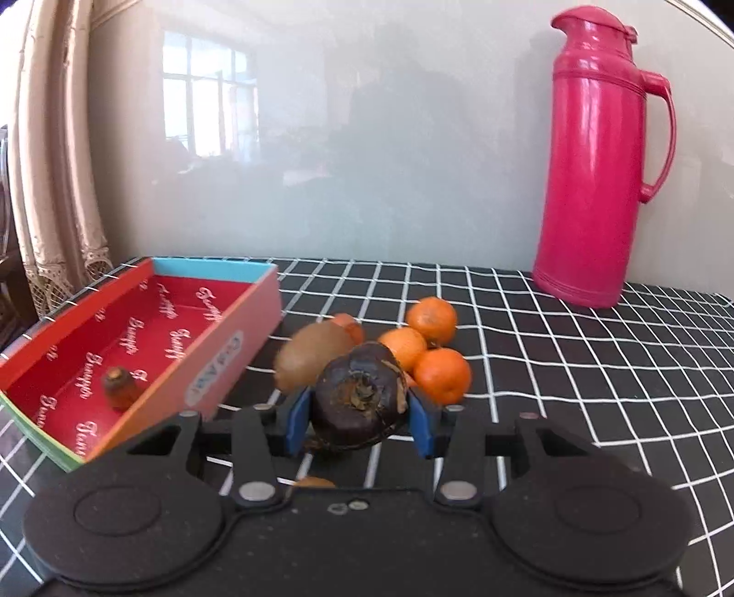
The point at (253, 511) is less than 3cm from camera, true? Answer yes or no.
No

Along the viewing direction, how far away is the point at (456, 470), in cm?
I'd estimate 6.3cm.

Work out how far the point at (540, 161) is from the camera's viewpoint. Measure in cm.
Maybe 38.6cm.

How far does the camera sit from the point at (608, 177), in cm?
The camera is 28.2cm from the point at (608, 177).

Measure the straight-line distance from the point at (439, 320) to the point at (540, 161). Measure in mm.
305mm

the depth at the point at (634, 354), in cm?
25.8cm, roughly.

